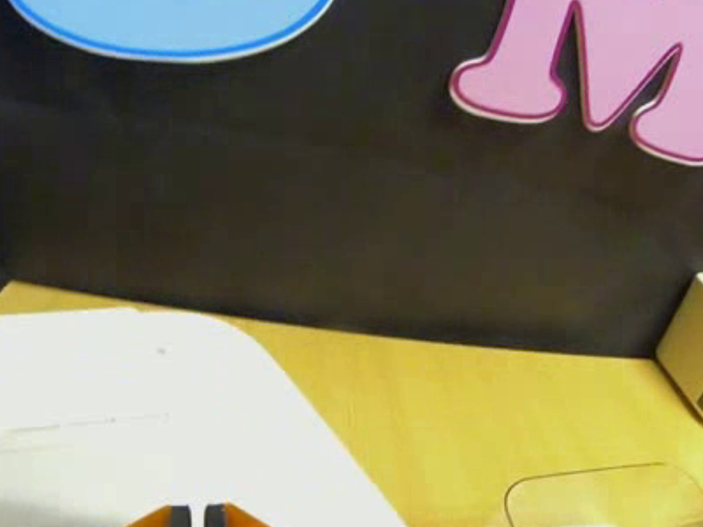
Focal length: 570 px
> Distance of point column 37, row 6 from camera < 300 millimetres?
no
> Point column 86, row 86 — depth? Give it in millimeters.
roughly 424 millimetres
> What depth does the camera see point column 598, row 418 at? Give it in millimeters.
roughly 645 millimetres
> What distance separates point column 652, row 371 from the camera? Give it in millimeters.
roughly 768 millimetres
